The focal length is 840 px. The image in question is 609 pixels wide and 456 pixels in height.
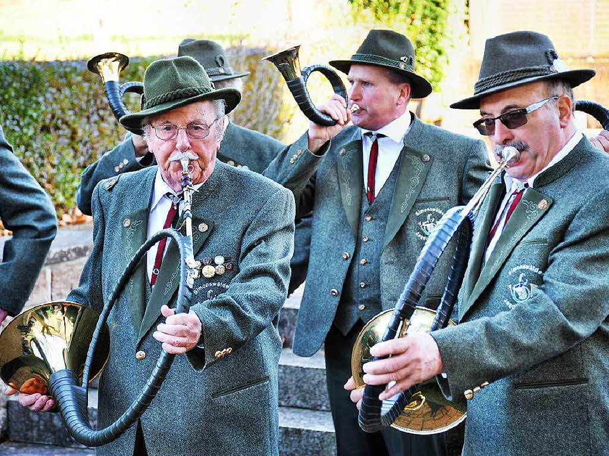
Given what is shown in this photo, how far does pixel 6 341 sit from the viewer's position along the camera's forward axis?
3.20 metres

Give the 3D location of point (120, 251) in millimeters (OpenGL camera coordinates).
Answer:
(-707, -89, -3244)

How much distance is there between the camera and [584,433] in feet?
8.43

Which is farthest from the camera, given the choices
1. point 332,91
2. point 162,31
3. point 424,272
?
point 162,31

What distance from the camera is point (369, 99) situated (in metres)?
4.39

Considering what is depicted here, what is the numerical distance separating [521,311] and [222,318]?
3.11 ft

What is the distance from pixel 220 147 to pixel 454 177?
4.57 ft

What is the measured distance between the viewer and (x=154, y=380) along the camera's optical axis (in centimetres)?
257

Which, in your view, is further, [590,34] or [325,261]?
[590,34]

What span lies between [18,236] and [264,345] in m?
1.35

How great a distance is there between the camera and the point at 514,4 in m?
9.56

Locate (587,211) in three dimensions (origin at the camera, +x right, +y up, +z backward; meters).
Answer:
(0.86, 0.05, -2.57)

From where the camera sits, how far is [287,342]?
6.16 metres

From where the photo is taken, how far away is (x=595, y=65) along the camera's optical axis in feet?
30.4

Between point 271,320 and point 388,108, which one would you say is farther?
point 388,108

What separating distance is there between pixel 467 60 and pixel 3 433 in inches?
260

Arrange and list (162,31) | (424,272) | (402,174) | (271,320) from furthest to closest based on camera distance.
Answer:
1. (162,31)
2. (402,174)
3. (271,320)
4. (424,272)

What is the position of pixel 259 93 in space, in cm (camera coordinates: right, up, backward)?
(-48, 142, -891)

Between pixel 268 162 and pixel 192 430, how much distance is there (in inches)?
86.4

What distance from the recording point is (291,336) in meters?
6.09

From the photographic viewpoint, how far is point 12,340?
3.21 metres

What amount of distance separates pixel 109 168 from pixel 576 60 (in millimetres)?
6396

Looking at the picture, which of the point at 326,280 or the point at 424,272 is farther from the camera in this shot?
the point at 326,280
